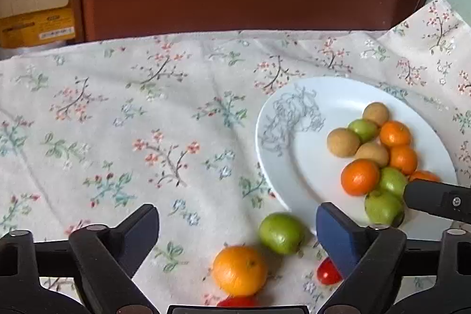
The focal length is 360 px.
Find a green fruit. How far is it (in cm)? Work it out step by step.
Pixel: (281, 233)
Edge pixels: (271, 249), (292, 215)
Apparent size = sqrt((292 - 271)^2 + (249 - 215)^2) = 40 px
True size ≈ 2.8 cm
Depth = focal length * true size / apparent size = 360 * 2.8 / 40 = 25.2 cm
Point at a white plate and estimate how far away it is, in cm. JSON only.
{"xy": [295, 123], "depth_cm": 32.7}
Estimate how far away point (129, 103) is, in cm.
31.9
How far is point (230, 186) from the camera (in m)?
0.274
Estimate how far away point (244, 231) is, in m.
0.252
